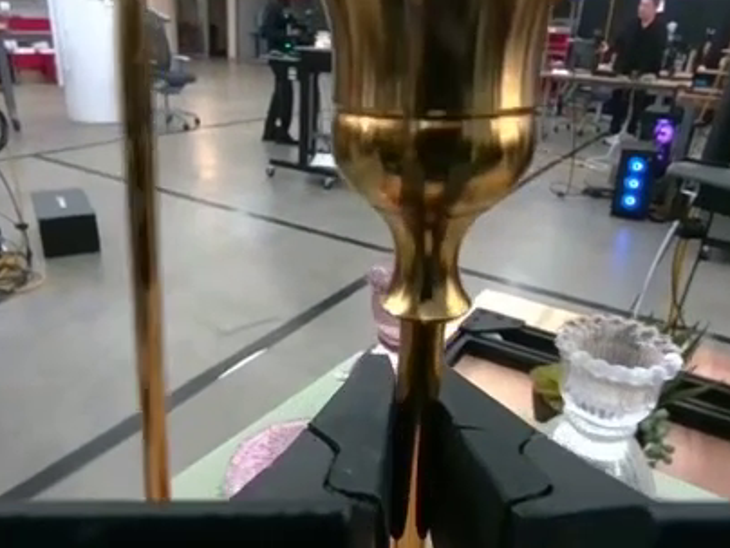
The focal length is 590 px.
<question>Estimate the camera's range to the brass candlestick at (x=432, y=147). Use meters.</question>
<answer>0.08 meters</answer>
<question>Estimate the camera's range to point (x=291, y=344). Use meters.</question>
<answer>2.49 meters</answer>
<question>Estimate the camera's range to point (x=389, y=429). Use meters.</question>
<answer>0.08 meters</answer>
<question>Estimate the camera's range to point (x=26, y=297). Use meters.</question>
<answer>2.75 meters</answer>
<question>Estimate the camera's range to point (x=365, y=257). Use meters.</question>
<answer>3.41 meters</answer>
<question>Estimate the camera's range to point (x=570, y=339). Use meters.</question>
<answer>0.20 meters</answer>
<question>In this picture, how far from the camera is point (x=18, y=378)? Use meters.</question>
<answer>2.15 meters</answer>
